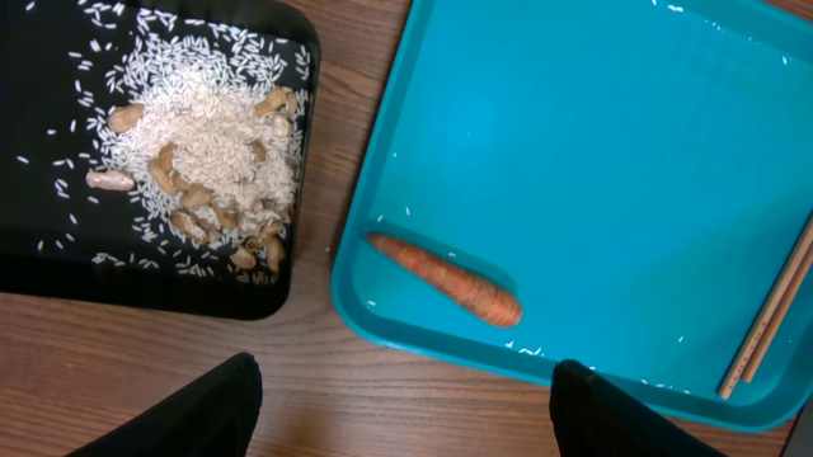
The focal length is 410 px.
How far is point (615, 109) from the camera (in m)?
0.291
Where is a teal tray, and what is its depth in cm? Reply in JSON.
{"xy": [591, 150], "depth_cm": 29.5}
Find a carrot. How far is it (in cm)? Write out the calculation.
Pixel: (489, 302)
Edge pixels: (368, 235), (520, 319)
Size in the image = √((520 - 368)² + (319 - 235)²) = 174 px
Physical size ≈ 12.3 cm
Depth = focal length × physical size / size in the image = 410 × 12.3 / 174 = 29.0 cm
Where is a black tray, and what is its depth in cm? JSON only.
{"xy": [48, 31], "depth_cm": 24.5}
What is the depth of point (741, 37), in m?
0.289
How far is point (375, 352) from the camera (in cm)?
31.4
